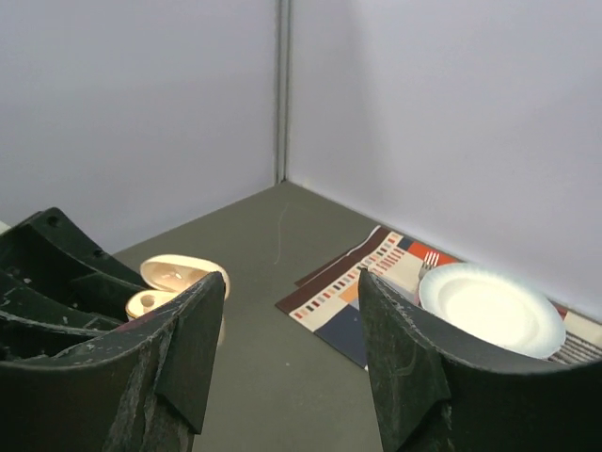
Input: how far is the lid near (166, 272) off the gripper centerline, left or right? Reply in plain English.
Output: Around 0.073m left.
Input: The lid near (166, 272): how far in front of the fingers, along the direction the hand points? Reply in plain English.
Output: It's 0.035m.
